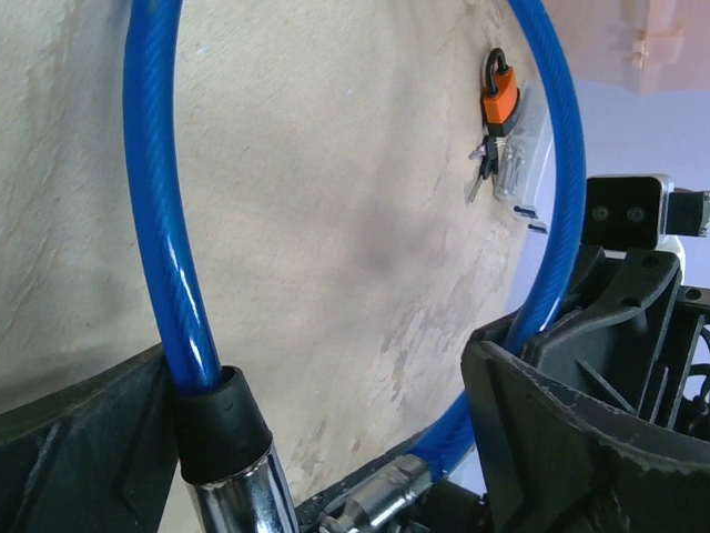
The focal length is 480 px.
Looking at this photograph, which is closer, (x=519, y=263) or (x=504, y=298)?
(x=504, y=298)

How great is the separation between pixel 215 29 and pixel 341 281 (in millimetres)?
150

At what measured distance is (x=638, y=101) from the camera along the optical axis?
745 millimetres

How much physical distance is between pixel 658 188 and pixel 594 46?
11.82 inches

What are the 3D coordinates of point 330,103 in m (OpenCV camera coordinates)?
(-0.012, -0.075, 0.222)

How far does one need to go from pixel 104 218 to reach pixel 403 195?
20.8 centimetres

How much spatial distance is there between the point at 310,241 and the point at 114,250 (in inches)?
4.11

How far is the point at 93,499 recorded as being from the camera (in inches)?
3.43

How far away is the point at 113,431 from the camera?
0.309 feet

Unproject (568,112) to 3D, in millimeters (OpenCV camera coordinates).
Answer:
(81, -58, 179)

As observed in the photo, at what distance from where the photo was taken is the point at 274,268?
217 mm

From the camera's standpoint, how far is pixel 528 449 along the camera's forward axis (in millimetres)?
95

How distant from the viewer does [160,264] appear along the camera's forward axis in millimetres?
109

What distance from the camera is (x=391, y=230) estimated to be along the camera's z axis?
314 mm

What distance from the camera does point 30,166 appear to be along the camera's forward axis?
12.0 centimetres

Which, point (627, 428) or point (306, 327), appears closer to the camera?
point (627, 428)
